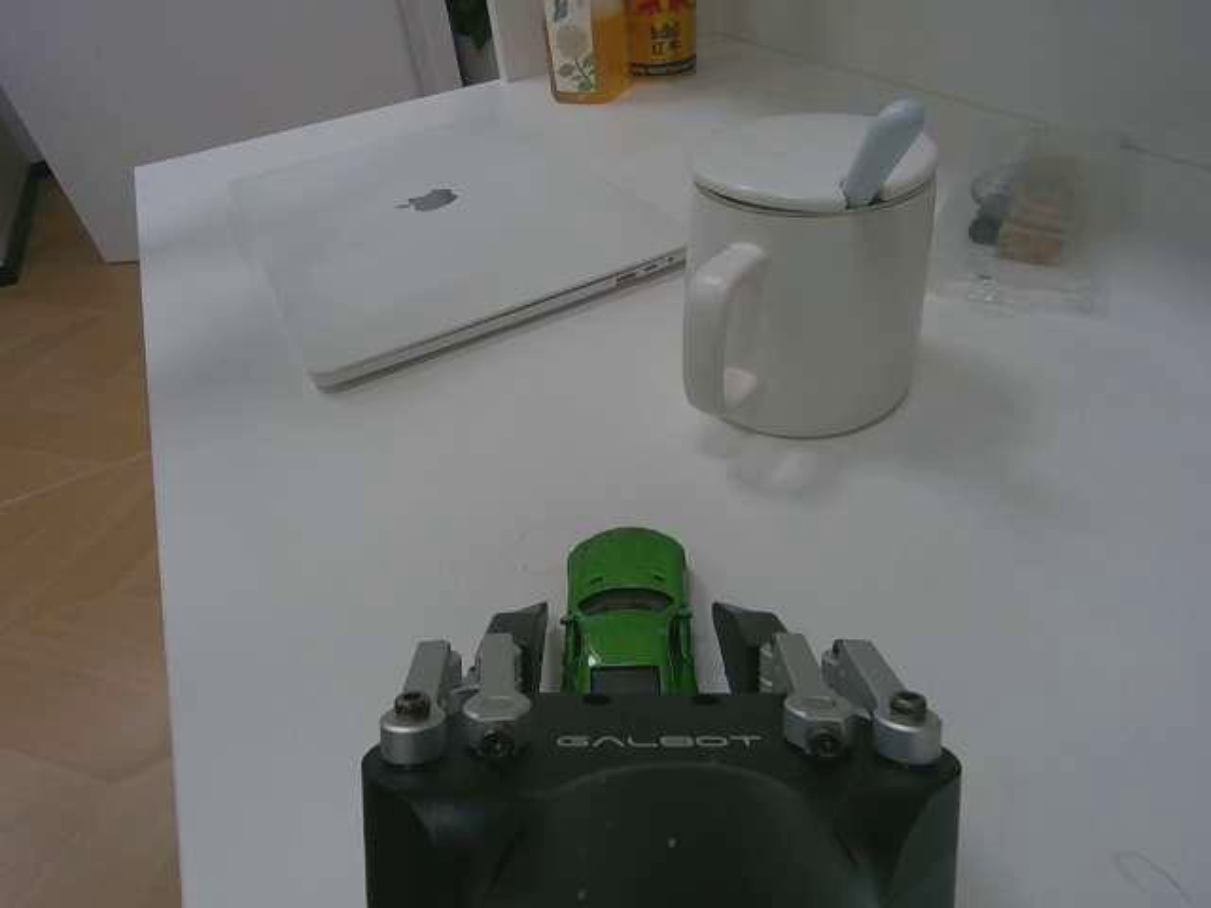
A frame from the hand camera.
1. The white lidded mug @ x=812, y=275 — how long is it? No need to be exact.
Maybe 12 centimeters.
